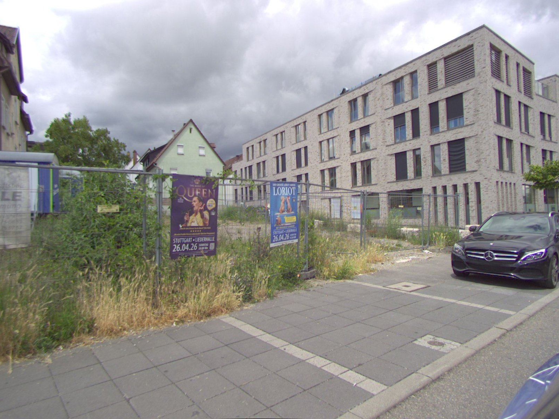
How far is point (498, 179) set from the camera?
25.8 m

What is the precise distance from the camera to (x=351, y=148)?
1493 inches

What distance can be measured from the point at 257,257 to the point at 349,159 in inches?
1248

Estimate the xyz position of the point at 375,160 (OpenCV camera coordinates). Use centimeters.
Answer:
(947, -474, 3495)

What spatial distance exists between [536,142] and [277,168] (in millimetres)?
30632

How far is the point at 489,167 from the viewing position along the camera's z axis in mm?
25533

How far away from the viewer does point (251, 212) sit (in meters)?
6.01

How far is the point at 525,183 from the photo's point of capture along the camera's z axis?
96.3 ft

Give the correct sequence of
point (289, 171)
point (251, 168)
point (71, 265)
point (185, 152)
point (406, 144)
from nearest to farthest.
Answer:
point (71, 265)
point (406, 144)
point (185, 152)
point (289, 171)
point (251, 168)

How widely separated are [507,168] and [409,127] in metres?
8.22

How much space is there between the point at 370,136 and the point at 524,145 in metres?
12.5

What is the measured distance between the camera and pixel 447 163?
2838cm

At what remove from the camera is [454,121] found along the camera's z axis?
92.4 feet

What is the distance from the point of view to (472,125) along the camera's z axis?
87.1ft

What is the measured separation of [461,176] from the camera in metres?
27.4

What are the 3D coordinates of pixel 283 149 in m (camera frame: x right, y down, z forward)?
(0.54, -8.31, 49.78)

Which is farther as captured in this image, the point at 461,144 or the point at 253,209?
the point at 461,144

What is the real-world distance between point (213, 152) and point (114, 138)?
12.3m

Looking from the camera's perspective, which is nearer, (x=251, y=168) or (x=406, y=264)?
(x=406, y=264)

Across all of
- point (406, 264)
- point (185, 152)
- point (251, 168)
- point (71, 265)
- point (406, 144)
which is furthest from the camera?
point (251, 168)

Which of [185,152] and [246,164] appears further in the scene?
[246,164]

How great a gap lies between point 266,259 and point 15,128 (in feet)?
69.6

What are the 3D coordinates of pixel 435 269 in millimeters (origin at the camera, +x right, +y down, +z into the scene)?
(3827, 1423, 8743)
